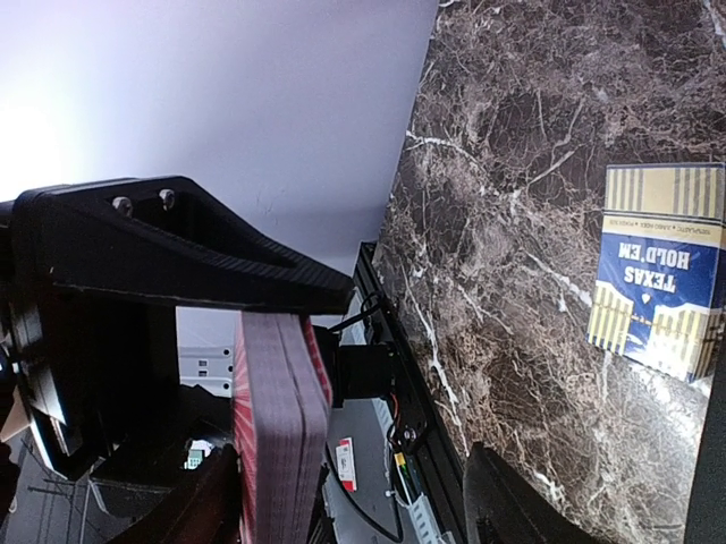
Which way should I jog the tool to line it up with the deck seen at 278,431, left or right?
Left.
